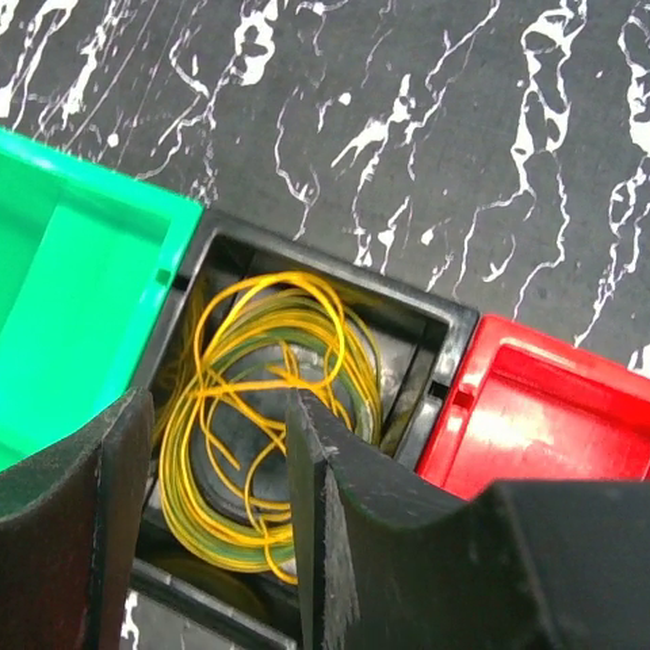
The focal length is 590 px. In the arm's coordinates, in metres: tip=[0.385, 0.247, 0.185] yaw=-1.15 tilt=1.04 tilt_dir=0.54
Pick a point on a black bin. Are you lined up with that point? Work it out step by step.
Black bin: at (432, 333)
Going straight down, the gripper lands at: (289, 410)
Gap right in the image ≈ 0.069 m
Gap up in the image ≈ 0.031 m
Image right, in the arm's axes = (cos(yaw), sin(yaw)) = (cos(-1.15), sin(-1.15)) = (0.408, -0.913)
Image up, in the arm's axes = (-sin(yaw), cos(yaw)) = (0.913, 0.408)
Move = gap right * image right + gap up * image up = 0.069 * (0.408, -0.913) + 0.031 * (0.913, 0.408) = (0.056, -0.050) m
Target = tip + move = (0.385, 0.247) + (0.056, -0.050) = (0.441, 0.197) m
Distance to move = sqrt(0.056^2 + (-0.050)^2) = 0.075 m
Lined up (within 0.02 m)? 0.075 >= 0.02, so no
